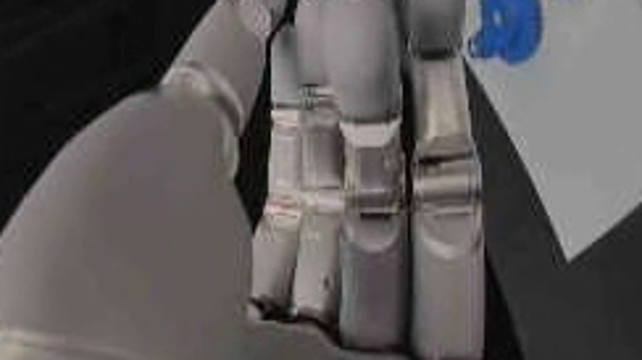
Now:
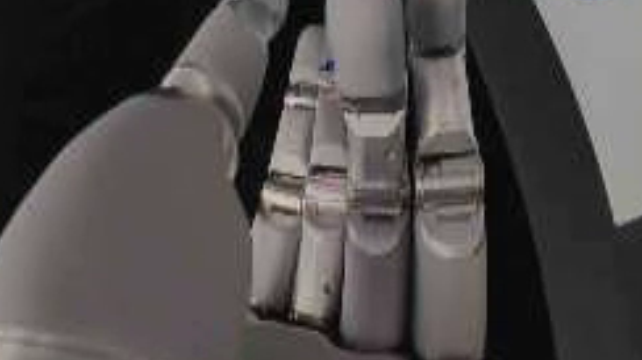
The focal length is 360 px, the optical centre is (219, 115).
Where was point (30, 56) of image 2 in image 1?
[18, 142]
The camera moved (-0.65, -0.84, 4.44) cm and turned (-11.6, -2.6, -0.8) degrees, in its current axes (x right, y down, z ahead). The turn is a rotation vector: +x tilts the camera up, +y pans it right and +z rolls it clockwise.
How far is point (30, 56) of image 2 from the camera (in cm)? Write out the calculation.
In image 1: (18, 142)
Lens distortion: too large to triangulate
Estimated depth ~ 100.5 cm
